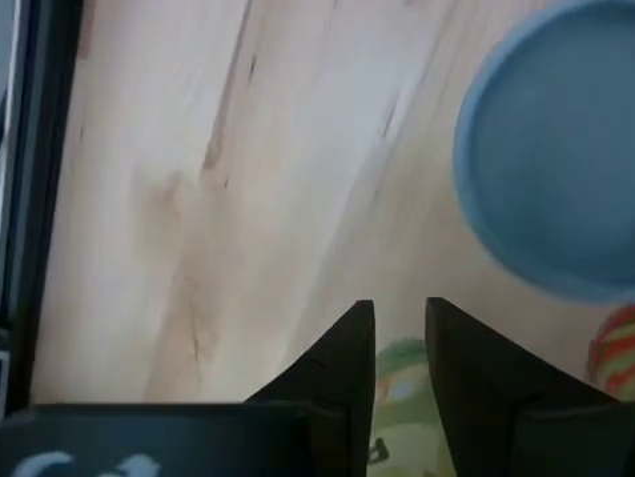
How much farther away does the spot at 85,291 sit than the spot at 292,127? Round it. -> Looks like 8cm.
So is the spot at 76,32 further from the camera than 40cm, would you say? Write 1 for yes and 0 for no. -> 0
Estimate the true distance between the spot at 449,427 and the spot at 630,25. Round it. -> Close to 9cm.
